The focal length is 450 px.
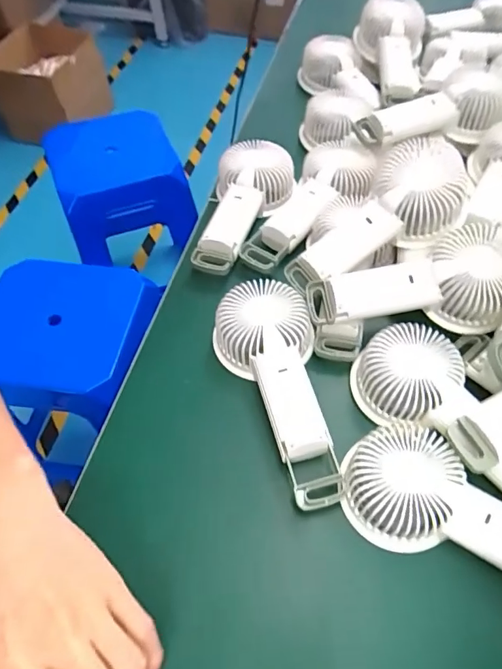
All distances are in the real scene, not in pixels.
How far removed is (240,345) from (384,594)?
8.93 inches

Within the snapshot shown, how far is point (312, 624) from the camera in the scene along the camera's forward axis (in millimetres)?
328

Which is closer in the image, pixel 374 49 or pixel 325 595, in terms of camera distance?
pixel 325 595

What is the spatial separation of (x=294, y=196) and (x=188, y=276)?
146 millimetres

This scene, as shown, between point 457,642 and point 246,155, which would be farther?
point 246,155

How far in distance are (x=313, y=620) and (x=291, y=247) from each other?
0.339m

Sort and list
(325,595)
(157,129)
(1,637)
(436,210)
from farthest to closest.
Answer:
(157,129)
(436,210)
(325,595)
(1,637)

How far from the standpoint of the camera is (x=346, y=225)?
42.3 cm

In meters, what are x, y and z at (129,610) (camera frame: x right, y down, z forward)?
(-0.070, 0.158, 0.247)

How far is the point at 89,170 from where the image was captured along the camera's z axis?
116.7 cm

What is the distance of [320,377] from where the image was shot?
1.298 feet

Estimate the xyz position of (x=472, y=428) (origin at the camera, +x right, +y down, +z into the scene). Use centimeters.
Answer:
(15.6, 6.7, 30.3)

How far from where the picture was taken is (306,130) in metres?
0.589

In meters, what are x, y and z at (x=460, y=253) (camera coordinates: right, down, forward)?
(0.167, -0.063, 0.358)

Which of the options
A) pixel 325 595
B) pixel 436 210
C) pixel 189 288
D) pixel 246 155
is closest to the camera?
pixel 325 595

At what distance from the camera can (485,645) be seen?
276 mm

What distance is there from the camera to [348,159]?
1.656ft

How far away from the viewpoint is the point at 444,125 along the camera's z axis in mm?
502

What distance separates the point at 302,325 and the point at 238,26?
2580 mm

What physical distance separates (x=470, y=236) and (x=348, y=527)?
10.33 inches

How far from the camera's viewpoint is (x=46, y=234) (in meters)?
1.867

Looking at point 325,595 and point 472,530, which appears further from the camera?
point 325,595

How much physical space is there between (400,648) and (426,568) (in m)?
0.061
